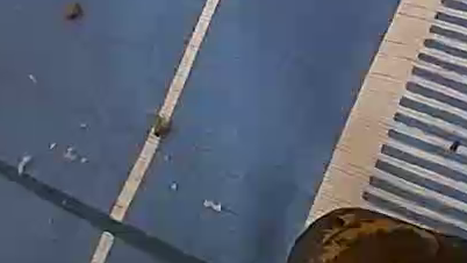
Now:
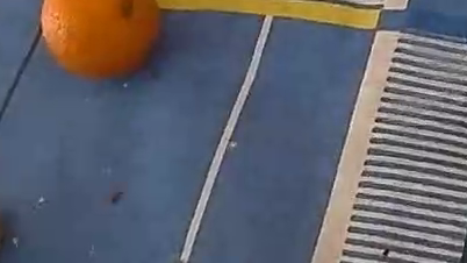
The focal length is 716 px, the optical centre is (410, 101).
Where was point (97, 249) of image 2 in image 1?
[37, 82]
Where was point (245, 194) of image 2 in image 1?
[259, 32]
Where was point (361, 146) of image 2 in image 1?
out of view
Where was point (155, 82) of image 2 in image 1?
out of view
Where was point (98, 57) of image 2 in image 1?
out of view
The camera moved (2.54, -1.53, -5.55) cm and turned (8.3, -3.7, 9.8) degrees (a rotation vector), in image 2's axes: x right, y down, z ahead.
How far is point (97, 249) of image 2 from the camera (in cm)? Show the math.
In image 1: (37, 82)
Lens distortion: too large to triangulate
Estimated depth ≈ 19.7 cm
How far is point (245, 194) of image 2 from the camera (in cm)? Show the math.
In image 1: (259, 32)
Lens distortion: small
Corrected for the turn = (259, 32) rotated by (-8.3, 3.7, -9.8) degrees = (306, 158)
Shift in x = 306 - 245 = 61 px
Pixels from centre = 306 - 410 = -104 px
Depth = (focal length * move right - pixels from centre * move ahead) / shift = (716 * 2.54 - (-104) * (-5.55)) / 61 = (1818.64 - 577.2) / 61 = 1241.44 / 61 = 20.4 cm
